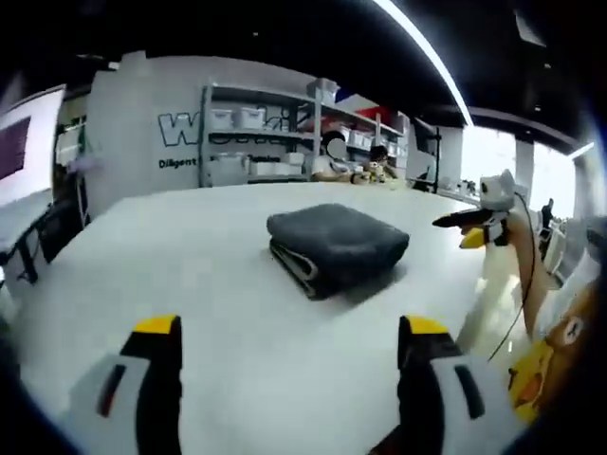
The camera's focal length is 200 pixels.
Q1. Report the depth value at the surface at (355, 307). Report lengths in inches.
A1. around 8.2 inches

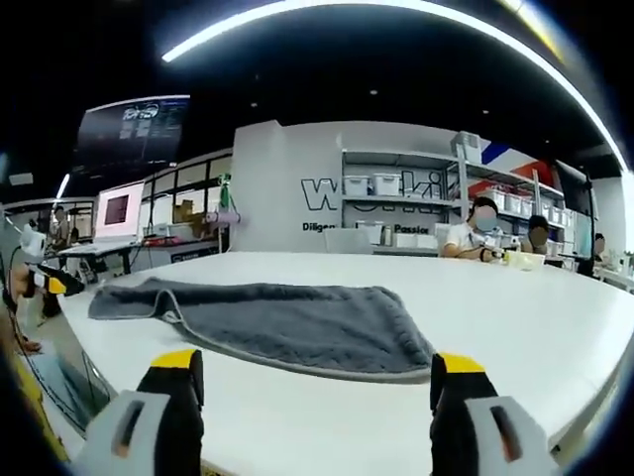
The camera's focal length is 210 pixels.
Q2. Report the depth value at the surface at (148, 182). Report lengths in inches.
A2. around 152.1 inches

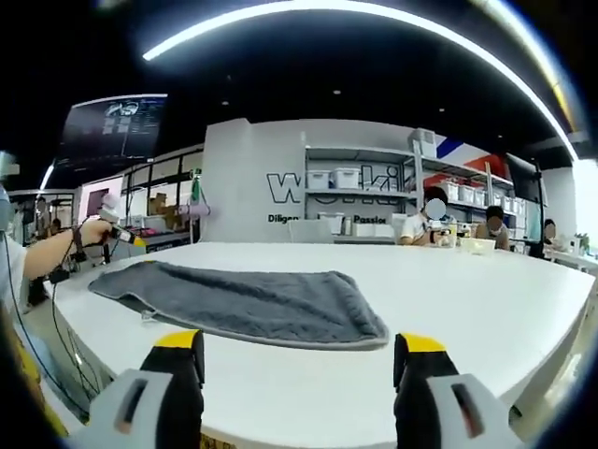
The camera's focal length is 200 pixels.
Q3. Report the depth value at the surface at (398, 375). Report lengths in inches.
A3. around 2.8 inches

